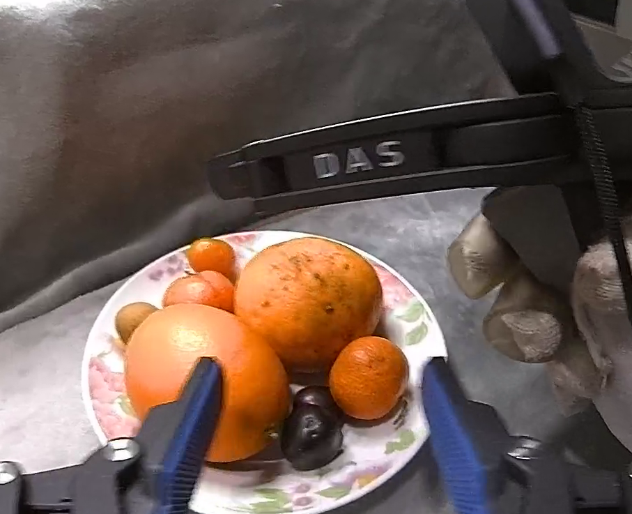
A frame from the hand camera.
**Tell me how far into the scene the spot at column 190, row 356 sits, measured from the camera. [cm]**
15.4 cm.

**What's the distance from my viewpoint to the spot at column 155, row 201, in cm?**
28.1 cm.

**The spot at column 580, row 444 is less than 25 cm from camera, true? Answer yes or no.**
Yes.

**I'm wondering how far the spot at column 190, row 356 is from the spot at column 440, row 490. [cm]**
12.4 cm.

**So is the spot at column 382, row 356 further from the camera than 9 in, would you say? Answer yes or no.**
No.

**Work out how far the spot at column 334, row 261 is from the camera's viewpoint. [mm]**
203 mm.

